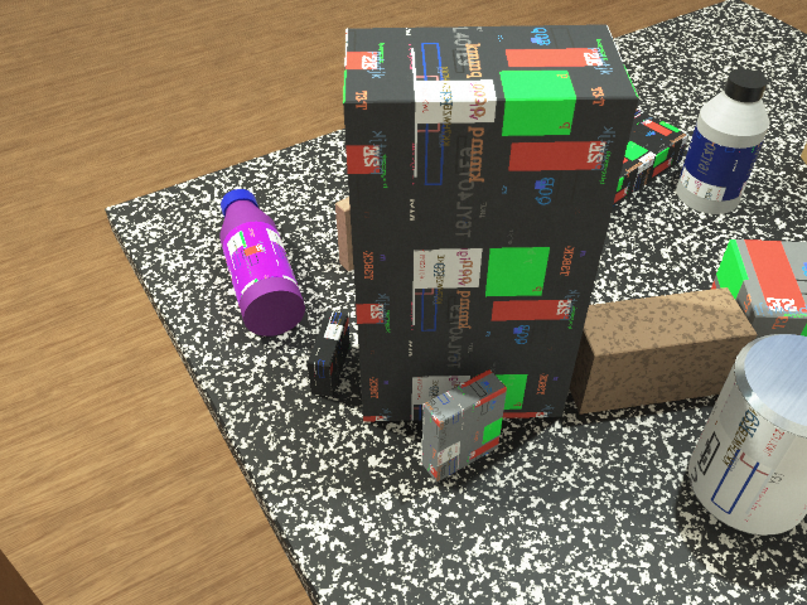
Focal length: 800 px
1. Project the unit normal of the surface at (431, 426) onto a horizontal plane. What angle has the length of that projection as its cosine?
1 degree.
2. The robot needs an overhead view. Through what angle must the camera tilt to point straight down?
44 degrees.
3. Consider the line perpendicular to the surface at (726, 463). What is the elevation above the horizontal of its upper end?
0 degrees.
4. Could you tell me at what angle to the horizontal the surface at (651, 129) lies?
0 degrees.
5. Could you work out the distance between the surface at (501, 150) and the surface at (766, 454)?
0.223 m.
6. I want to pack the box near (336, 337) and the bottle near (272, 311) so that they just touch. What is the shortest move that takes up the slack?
0.023 m.
